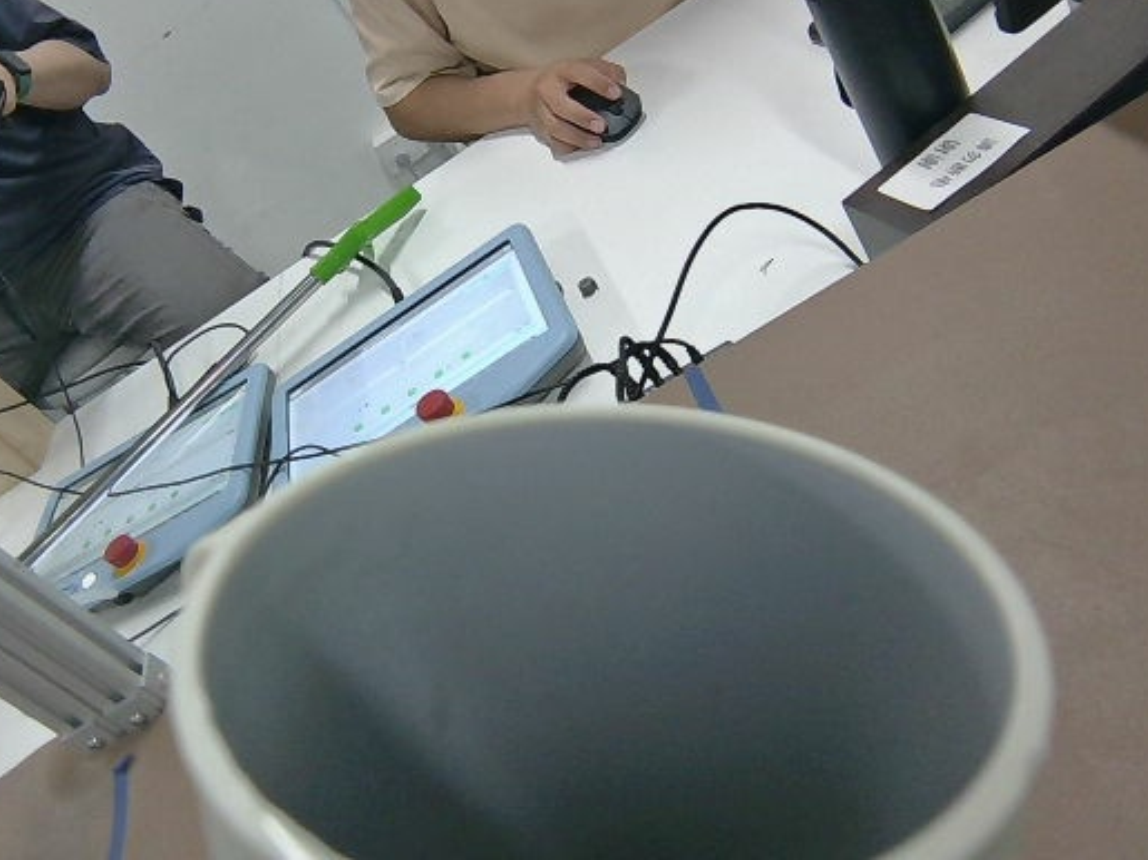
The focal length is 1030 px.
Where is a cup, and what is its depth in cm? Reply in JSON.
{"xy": [618, 631], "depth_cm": 15.1}
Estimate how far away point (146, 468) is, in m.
1.026
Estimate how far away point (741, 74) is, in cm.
99.1
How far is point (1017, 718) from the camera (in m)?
0.104
